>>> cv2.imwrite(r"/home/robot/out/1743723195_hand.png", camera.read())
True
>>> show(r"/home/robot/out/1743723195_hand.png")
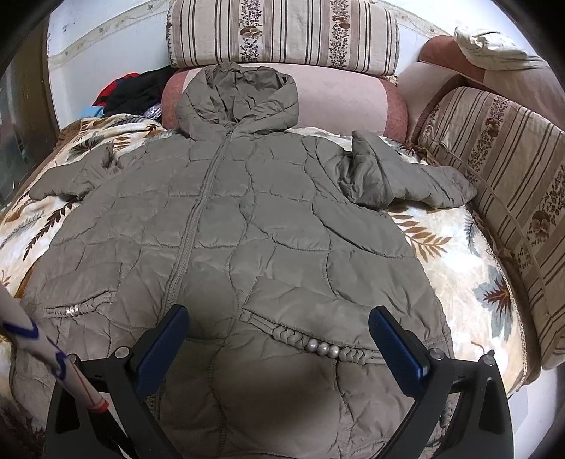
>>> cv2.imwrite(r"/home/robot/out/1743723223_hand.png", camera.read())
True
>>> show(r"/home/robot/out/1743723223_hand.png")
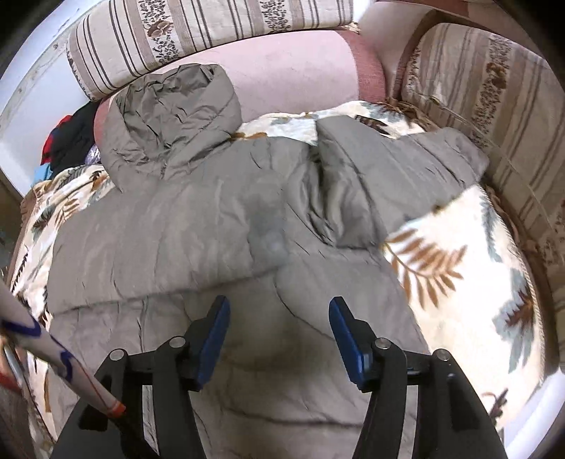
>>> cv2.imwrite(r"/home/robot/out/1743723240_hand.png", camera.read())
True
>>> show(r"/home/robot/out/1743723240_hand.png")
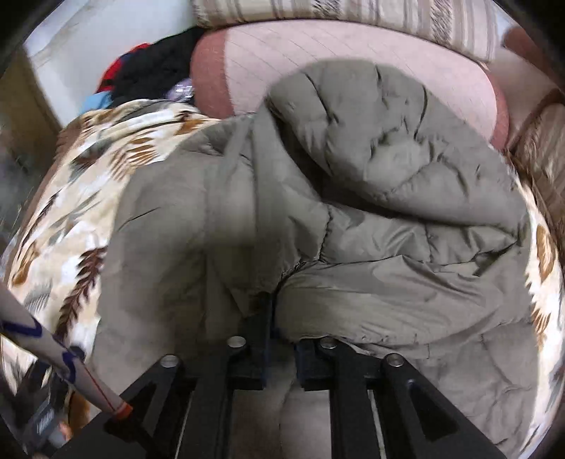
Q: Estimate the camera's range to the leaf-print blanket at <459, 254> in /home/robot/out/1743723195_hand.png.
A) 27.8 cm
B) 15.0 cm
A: A) 27.8 cm
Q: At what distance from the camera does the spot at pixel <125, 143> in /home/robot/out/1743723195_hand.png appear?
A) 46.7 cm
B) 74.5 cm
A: A) 46.7 cm
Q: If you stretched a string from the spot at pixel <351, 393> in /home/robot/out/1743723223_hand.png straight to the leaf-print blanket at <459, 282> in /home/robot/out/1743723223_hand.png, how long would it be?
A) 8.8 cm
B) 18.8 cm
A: B) 18.8 cm
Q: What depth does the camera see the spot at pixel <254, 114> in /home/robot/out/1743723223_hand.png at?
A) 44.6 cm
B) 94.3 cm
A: A) 44.6 cm
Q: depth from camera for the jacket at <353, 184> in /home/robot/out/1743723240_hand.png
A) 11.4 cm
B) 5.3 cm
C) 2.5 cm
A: A) 11.4 cm
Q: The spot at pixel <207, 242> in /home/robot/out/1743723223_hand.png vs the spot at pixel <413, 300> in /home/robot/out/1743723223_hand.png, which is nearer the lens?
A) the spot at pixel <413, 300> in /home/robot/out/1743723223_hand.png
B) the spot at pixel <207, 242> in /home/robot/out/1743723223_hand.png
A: A) the spot at pixel <413, 300> in /home/robot/out/1743723223_hand.png
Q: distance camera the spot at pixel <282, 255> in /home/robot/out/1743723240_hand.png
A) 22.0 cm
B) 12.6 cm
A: B) 12.6 cm
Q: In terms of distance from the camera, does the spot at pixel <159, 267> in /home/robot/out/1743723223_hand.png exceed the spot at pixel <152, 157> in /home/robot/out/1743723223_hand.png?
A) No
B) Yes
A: A) No
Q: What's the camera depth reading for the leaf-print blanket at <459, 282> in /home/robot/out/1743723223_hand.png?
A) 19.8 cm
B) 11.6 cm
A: A) 19.8 cm
